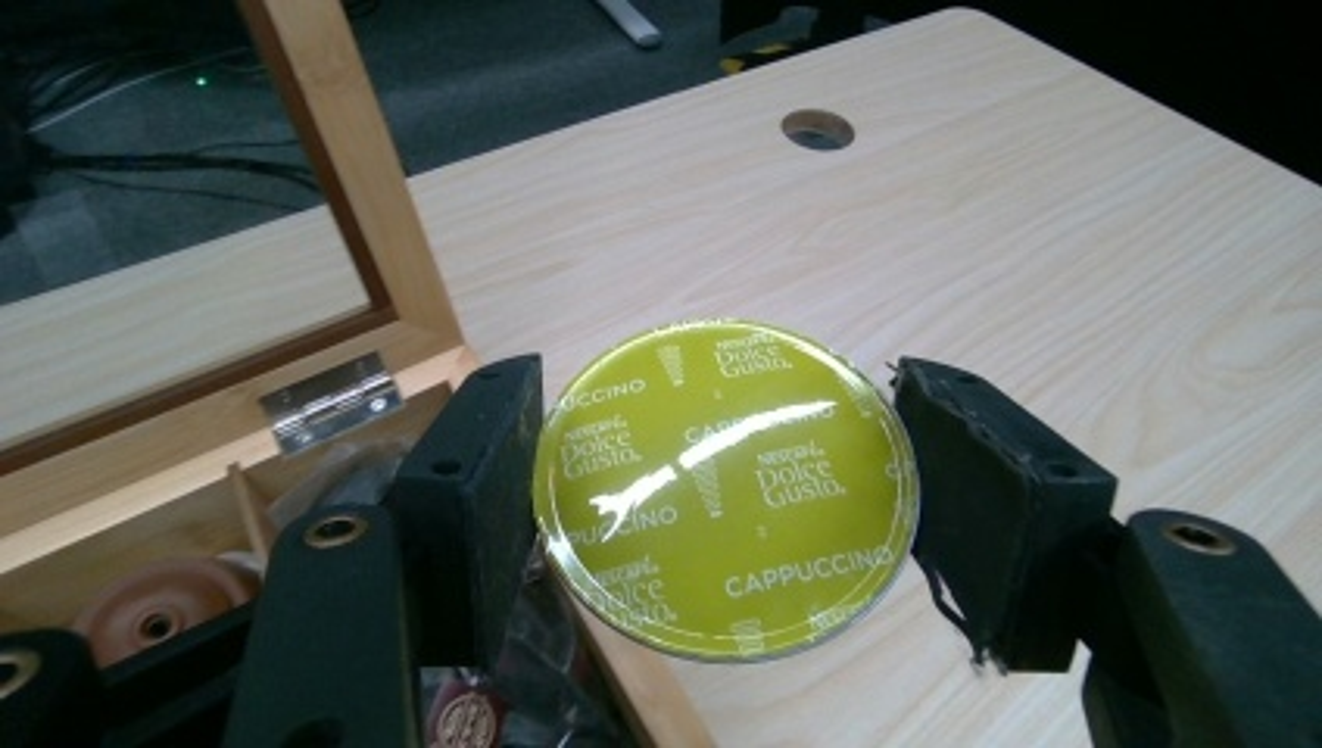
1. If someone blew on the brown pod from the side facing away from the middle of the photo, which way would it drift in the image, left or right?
Right.
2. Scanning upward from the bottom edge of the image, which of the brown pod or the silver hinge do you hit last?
The silver hinge.
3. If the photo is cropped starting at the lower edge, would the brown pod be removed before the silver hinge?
Yes.
